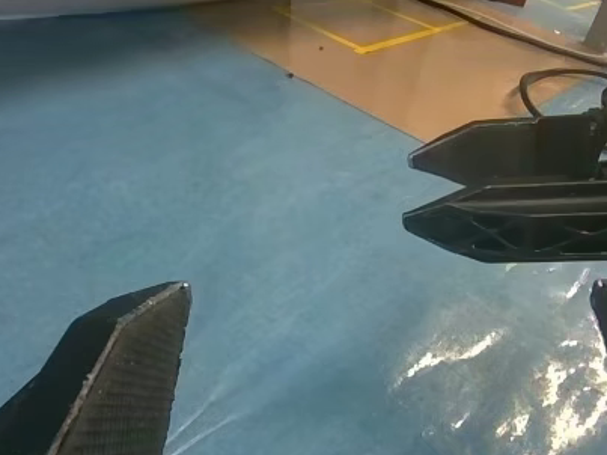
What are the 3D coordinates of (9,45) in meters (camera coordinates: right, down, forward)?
(-0.218, -0.135, 0.447)

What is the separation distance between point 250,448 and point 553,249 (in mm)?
121

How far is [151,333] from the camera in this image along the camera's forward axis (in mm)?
88

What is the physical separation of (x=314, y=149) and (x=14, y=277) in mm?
202

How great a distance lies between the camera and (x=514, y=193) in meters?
0.176

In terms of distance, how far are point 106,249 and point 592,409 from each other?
0.747 ft

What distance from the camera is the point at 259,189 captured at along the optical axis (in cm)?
34.0

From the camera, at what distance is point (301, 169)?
0.367 m

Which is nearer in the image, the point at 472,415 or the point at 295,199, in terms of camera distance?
the point at 472,415

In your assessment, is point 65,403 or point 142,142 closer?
point 65,403

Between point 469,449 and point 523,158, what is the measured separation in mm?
115

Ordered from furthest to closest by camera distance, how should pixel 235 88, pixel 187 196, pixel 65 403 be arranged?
pixel 235 88 > pixel 187 196 > pixel 65 403

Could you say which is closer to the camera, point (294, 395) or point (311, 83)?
point (294, 395)

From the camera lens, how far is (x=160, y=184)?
1.076ft

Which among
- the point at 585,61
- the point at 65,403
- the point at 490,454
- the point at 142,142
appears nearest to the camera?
the point at 65,403

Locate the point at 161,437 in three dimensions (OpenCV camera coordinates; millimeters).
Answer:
(-22, 33, 91)

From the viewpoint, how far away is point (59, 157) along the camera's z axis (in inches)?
13.17

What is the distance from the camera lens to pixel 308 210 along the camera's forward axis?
13.00 inches

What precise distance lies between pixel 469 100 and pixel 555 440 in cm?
34.3

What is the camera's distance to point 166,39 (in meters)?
0.508

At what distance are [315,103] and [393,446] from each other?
29.6cm

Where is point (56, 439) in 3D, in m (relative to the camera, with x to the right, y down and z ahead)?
(-0.026, 0.022, 0.061)

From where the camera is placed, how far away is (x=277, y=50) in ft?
1.731
